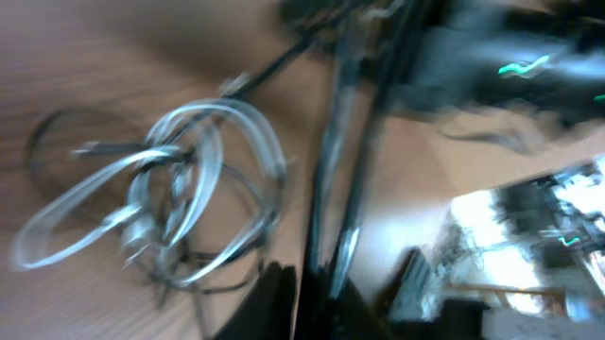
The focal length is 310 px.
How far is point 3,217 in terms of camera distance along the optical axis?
0.794ft

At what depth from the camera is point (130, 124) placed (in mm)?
331

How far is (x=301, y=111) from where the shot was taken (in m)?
0.52

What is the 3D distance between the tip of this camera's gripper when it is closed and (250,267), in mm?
288

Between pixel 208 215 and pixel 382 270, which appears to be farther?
pixel 382 270

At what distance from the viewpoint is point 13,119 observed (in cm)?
26.7

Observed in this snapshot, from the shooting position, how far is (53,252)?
0.25 m

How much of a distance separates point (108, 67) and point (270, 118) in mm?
215

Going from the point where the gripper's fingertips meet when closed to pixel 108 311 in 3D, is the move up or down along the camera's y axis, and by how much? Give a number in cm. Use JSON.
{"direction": "down", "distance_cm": 8.9}

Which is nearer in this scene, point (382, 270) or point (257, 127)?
point (257, 127)

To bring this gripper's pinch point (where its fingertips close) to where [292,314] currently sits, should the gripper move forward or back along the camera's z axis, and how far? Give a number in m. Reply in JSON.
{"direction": "back", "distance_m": 0.031}

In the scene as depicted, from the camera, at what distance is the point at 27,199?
25.5 cm

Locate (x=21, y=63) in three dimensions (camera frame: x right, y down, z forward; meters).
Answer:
(-0.265, -0.100, 0.284)

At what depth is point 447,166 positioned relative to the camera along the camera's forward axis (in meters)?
0.84

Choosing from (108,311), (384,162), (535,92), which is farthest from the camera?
(384,162)

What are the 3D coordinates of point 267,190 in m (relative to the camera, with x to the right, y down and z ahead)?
(-0.050, 0.027, 0.419)

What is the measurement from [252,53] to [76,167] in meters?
0.31

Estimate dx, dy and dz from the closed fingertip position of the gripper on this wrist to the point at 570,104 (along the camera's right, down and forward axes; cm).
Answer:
(14.7, -7.0, 7.1)

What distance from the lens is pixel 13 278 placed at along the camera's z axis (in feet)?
0.77

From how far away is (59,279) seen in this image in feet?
0.82

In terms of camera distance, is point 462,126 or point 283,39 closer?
point 283,39

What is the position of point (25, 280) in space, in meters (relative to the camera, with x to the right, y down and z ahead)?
(-0.219, 0.086, 0.238)

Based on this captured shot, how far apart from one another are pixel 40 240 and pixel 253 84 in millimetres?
323

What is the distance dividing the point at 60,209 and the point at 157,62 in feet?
0.67

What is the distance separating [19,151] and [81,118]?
59mm

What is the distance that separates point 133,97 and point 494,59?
0.35 m

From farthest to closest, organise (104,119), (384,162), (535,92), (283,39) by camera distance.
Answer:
(384,162)
(283,39)
(104,119)
(535,92)
